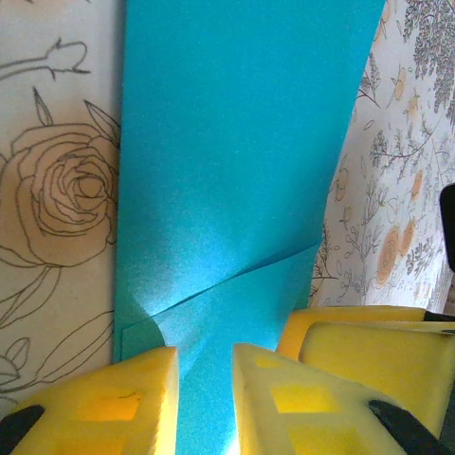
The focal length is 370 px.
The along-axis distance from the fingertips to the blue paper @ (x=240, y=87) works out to 0.027 metres.
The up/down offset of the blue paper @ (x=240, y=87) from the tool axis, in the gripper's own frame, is 0.063 metres up.
